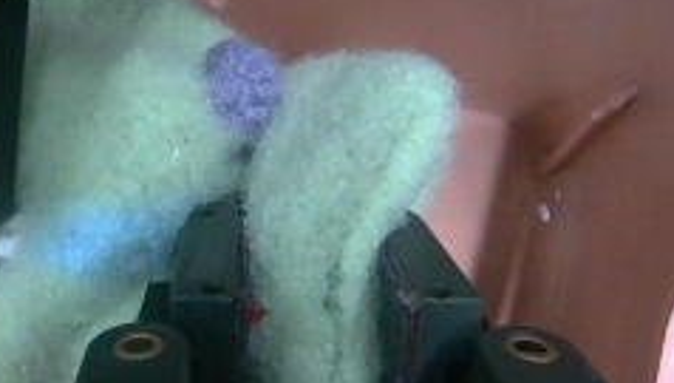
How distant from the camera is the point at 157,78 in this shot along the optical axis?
3.70 inches

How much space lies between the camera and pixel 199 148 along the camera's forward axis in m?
0.09

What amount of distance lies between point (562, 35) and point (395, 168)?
67 mm

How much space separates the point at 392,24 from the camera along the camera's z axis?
0.15 m

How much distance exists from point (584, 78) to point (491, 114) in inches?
1.24

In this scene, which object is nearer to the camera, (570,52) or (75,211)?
(75,211)

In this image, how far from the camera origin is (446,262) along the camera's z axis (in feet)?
0.27

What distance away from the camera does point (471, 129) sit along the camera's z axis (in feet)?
0.56

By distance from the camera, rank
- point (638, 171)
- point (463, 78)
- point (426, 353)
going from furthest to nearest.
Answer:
point (463, 78) > point (638, 171) > point (426, 353)

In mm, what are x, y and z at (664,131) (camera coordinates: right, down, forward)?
(61, -11, 127)

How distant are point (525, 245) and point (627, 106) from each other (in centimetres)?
4.2

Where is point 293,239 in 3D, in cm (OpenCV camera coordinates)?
(-0.6, 0.7, 8.4)

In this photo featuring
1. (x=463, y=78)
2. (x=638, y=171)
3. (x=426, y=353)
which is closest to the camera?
(x=426, y=353)

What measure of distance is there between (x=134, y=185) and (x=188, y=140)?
0.036ft

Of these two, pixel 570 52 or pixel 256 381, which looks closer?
pixel 256 381

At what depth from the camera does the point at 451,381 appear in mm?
77

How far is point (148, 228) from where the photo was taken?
87mm

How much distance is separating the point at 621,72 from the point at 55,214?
11.1 cm

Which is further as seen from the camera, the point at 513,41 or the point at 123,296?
the point at 513,41

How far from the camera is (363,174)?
0.09 m

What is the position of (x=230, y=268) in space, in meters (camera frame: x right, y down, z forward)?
(-0.014, 0.010, 0.077)

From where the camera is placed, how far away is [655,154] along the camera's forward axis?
0.13 metres

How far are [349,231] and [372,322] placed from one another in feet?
0.04
